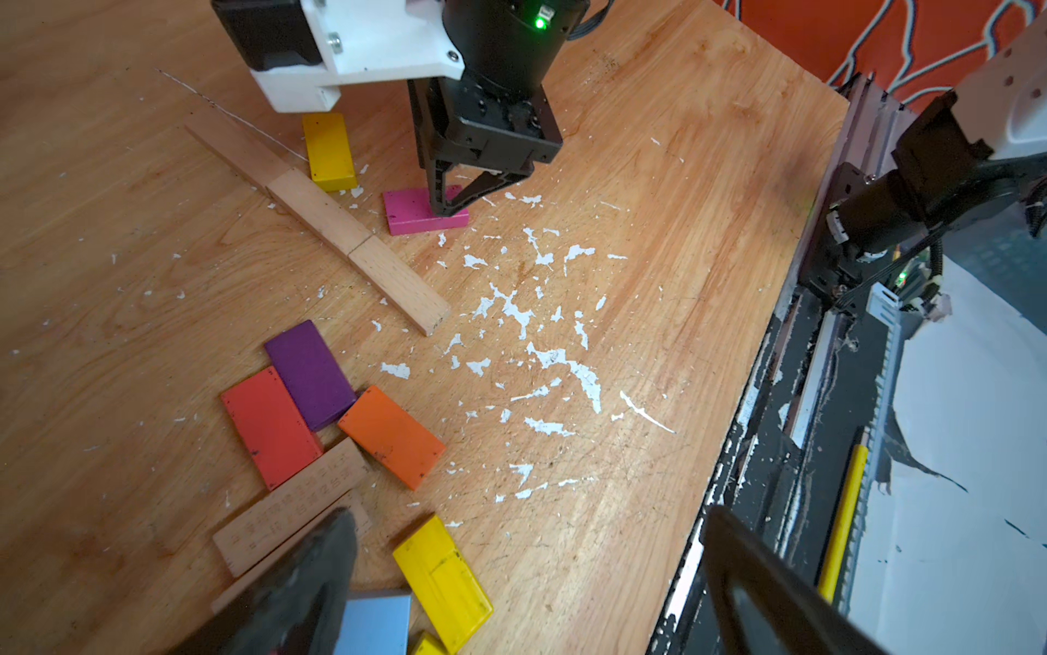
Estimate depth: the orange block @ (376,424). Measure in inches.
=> ~8.8 in.
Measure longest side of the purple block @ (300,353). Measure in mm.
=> ~62 mm.
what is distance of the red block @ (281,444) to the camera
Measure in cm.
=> ~21.1 cm.
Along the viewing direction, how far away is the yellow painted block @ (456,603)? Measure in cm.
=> ~20.2 cm.
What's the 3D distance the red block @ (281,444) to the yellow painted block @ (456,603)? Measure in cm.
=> ~13.0 cm.
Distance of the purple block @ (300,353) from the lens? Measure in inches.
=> ~9.0 in.
